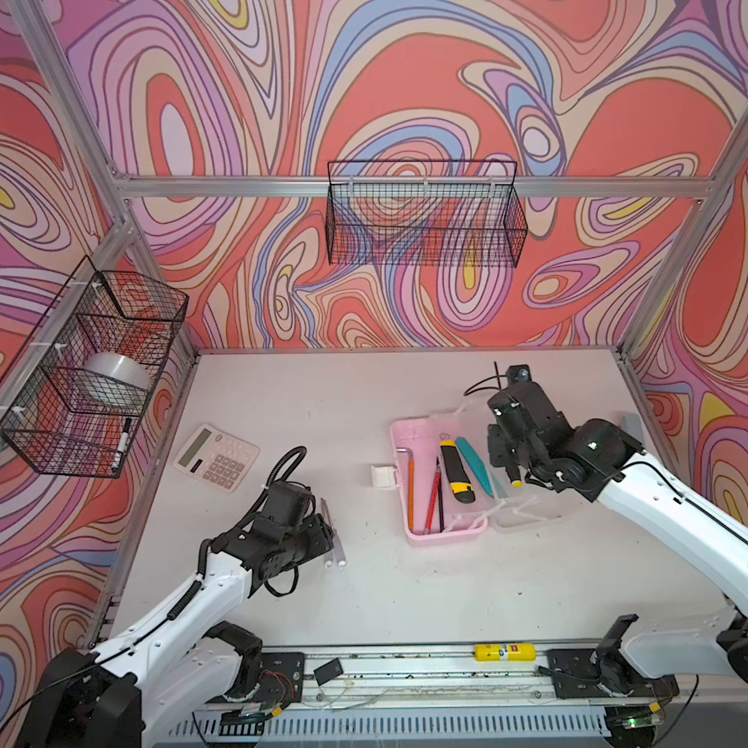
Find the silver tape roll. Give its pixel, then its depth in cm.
(113, 370), 75.0 cm
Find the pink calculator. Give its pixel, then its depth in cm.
(213, 455), 99.9 cm
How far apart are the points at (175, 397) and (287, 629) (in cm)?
67.7
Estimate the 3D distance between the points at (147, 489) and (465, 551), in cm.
71.6
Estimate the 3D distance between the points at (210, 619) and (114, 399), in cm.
40.7
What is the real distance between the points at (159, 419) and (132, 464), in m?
0.148
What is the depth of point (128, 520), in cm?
98.0
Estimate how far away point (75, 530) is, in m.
0.821
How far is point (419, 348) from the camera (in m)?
1.279
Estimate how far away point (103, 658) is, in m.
0.429
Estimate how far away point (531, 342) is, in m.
1.271
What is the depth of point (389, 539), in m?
0.894
